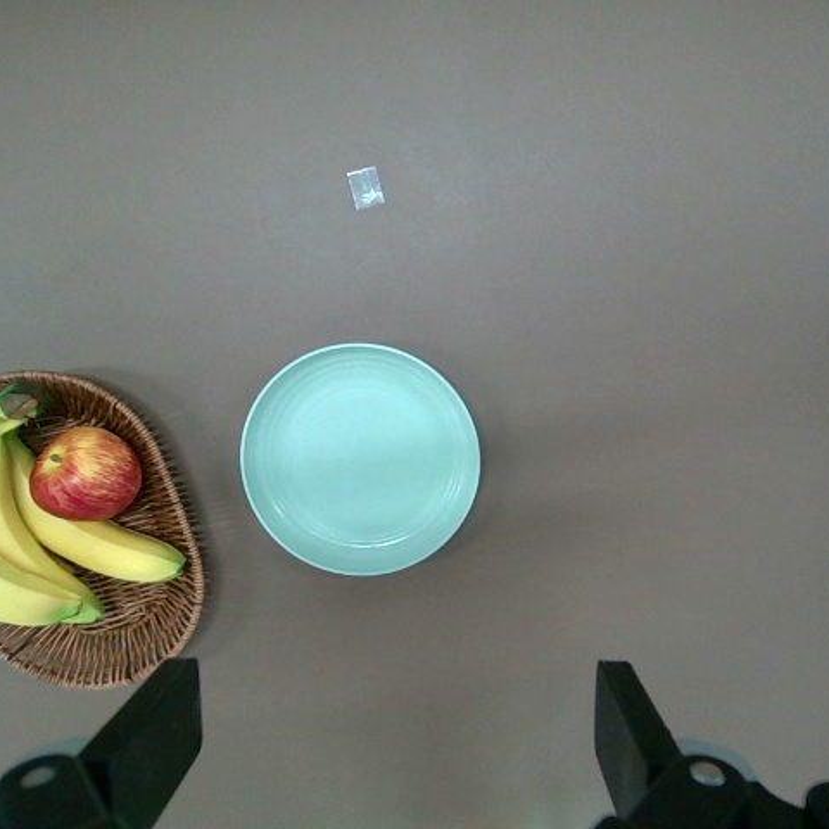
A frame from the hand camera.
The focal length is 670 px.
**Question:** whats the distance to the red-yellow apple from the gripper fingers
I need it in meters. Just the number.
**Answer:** 0.426

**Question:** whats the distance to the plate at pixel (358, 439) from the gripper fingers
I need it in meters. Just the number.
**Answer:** 0.415

